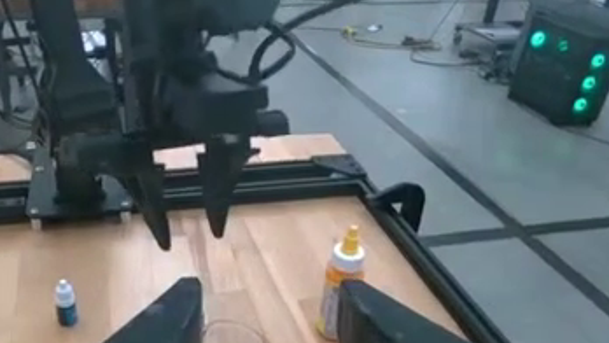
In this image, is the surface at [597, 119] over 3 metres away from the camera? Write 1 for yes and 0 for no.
1
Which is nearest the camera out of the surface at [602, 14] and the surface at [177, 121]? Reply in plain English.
Pretty sure it's the surface at [177, 121].
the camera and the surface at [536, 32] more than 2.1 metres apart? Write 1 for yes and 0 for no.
1
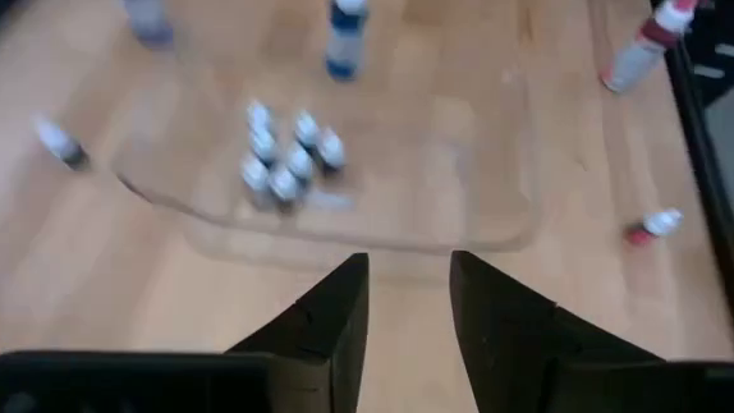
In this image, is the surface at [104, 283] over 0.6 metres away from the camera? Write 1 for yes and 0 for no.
0
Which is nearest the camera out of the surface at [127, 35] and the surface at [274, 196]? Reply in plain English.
Pretty sure it's the surface at [274, 196].
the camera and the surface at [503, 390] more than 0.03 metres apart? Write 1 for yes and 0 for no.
1
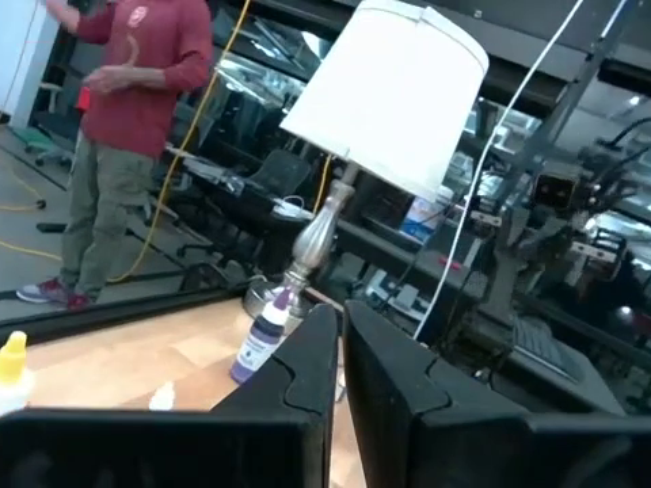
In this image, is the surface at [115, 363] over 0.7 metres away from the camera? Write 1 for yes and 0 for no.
0
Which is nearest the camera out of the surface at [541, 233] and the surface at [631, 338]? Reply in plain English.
Pretty sure it's the surface at [541, 233].
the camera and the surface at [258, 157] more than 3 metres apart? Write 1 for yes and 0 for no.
1
